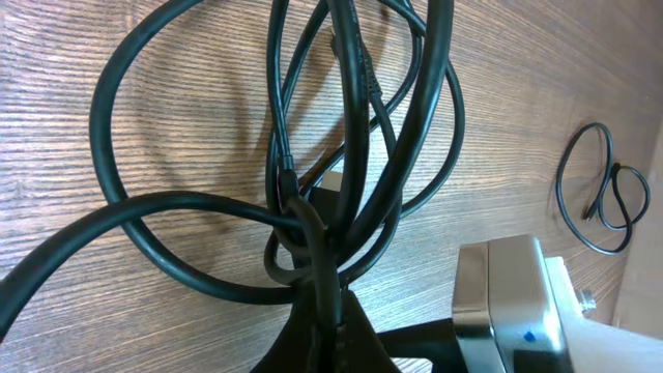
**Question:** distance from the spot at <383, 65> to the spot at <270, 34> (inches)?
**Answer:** ~3.2 inches

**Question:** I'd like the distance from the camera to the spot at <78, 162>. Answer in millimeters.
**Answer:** ~125 millimeters

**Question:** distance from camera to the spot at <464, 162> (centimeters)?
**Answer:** ~27.5 centimeters

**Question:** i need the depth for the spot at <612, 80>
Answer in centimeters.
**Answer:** ~45.0 centimeters

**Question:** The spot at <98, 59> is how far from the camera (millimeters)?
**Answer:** ~123 millimeters

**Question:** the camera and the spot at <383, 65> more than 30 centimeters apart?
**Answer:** no

